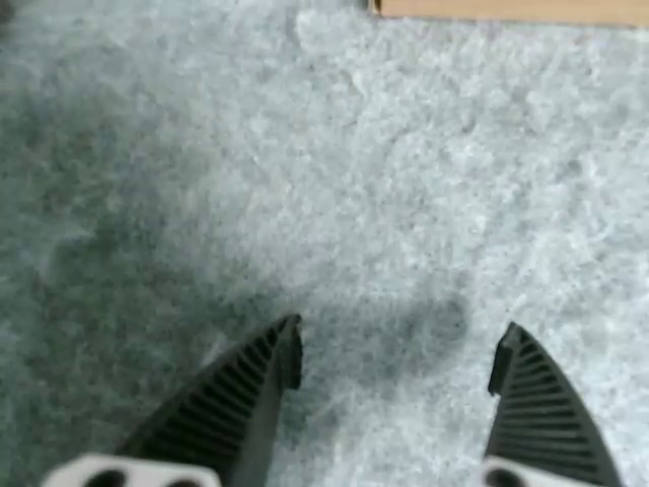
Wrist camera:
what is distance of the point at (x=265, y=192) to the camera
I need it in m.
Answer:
0.145 meters
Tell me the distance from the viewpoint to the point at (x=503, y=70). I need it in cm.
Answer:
14.7 centimeters
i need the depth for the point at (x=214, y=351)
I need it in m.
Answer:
0.139 meters
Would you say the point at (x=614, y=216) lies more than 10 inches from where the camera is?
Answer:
nope
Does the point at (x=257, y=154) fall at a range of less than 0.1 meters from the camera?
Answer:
nope
